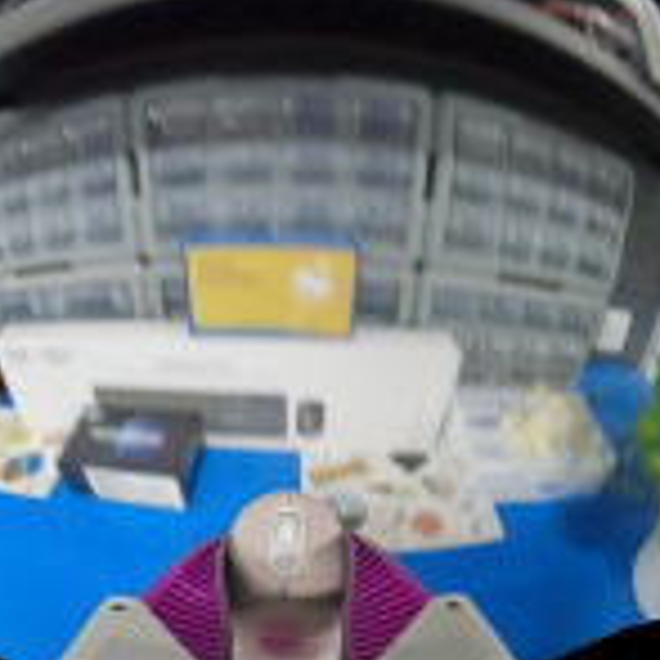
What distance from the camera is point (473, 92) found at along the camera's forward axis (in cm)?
44.1

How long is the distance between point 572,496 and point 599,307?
0.24 meters

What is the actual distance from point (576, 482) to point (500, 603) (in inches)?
7.30

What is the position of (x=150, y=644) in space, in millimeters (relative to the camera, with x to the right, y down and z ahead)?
(-41, 73, 63)

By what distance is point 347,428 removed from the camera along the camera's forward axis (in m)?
0.42

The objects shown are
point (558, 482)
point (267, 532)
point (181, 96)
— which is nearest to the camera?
point (267, 532)

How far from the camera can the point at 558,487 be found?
1.234ft

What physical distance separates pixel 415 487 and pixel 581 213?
1.232ft

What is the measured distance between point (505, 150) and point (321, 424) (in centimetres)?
35.6

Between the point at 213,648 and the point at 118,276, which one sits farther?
the point at 118,276

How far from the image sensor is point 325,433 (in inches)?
16.67

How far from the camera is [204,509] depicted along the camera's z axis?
0.35 metres

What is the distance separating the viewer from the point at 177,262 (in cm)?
38.9

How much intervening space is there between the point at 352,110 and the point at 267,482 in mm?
383

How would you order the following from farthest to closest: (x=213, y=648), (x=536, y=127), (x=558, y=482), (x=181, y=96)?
(x=558, y=482), (x=536, y=127), (x=181, y=96), (x=213, y=648)

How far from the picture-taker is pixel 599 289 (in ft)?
1.39

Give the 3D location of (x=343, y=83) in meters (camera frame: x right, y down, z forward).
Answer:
(0.020, -0.229, 0.308)

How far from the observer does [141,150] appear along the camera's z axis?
12.89 inches

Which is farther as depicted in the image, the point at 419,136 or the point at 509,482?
the point at 509,482

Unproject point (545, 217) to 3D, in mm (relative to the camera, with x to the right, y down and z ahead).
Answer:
(245, -133, 380)

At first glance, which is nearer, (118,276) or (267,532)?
(267,532)

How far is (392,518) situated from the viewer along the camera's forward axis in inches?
14.18

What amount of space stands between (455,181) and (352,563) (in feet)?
1.18
